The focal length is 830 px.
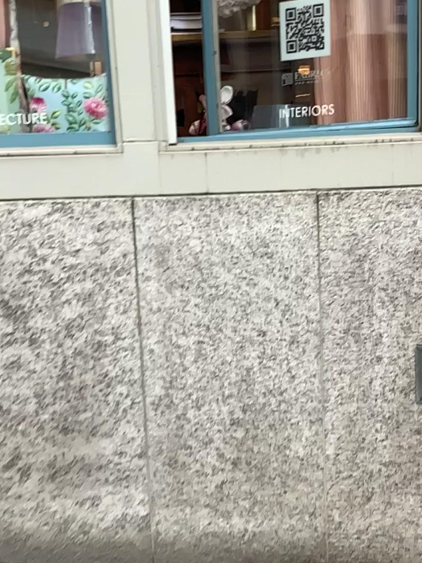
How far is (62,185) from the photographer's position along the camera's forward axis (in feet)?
9.48

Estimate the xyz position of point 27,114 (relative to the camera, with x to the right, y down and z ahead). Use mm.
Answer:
(-672, -610, 3154)

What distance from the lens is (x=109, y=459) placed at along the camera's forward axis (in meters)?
2.95

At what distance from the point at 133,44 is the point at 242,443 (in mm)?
1407

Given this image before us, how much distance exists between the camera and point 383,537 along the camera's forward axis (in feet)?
9.42

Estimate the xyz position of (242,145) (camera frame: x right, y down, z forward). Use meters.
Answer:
(0.11, -0.45, 2.82)

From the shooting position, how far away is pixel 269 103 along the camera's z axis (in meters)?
3.50

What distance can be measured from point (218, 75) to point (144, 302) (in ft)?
3.43

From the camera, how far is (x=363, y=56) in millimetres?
3166

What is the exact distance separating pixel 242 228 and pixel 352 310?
18.2 inches

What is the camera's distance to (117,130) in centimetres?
296

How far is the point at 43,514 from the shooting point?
3001 millimetres

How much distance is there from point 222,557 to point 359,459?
2.00 feet

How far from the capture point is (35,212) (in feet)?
9.50

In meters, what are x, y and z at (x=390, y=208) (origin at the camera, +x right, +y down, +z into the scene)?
(0.60, -0.24, 2.75)

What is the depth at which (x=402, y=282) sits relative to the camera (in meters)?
2.77
